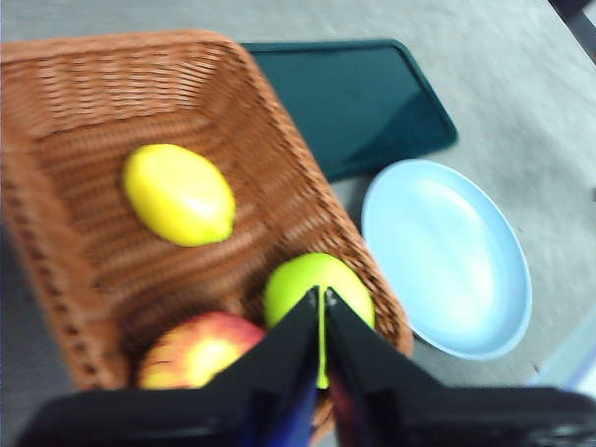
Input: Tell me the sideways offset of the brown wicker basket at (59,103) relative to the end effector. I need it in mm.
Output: 179 mm to the left to line up with the brown wicker basket at (59,103).
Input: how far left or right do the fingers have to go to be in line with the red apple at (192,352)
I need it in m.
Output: Should be 0.067 m to the left.
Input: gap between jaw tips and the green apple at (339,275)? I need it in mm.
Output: Around 158 mm to the green apple at (339,275).
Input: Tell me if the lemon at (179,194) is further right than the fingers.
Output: Nope
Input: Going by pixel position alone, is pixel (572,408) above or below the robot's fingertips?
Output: In the photo, pixel (572,408) is below the robot's fingertips.
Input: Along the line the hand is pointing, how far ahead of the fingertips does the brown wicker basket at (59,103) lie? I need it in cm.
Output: The brown wicker basket at (59,103) is 19.7 cm ahead.
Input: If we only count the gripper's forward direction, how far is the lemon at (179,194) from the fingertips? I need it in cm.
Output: Roughly 15.2 cm ahead of the tips.
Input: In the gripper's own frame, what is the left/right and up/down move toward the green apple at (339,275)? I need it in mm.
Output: To center the green apple at (339,275) on the tool axis, the gripper moves 12 mm to the right and 68 mm down.
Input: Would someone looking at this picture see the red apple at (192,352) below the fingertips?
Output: Yep.
